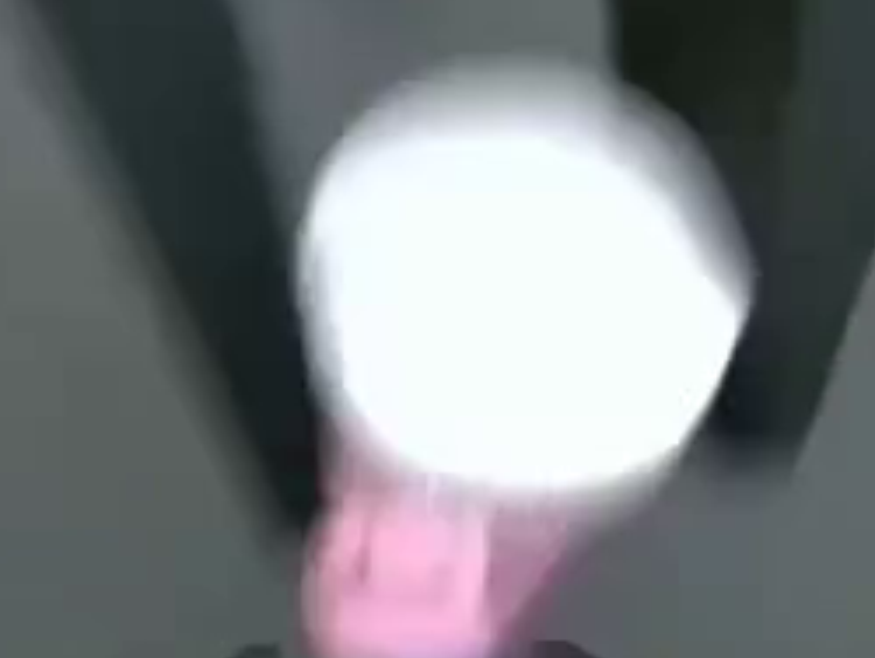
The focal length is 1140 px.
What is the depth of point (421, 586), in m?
0.077
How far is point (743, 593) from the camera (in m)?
0.265
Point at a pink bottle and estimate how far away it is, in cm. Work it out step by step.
Pixel: (523, 257)
Endpoints: (319, 387), (718, 380)
Span in the image = √((718 − 319)² + (387 − 380)²) = 399 px
True span ≈ 2.5 cm
Depth = focal length × true span / span in the image = 1140 × 2.5 / 399 = 7.1 cm
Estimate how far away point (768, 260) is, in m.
0.070
